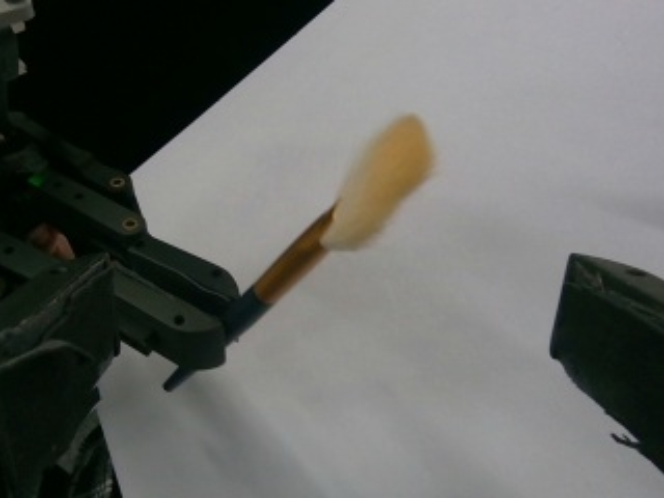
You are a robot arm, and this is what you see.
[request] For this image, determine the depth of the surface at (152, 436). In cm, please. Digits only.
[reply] 24.9
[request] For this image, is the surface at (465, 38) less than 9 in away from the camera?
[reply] no
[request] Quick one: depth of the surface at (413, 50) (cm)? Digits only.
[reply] 39.3
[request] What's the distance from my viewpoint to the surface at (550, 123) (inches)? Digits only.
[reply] 10.9
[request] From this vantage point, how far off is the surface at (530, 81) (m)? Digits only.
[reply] 0.309
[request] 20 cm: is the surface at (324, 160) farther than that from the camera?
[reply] yes
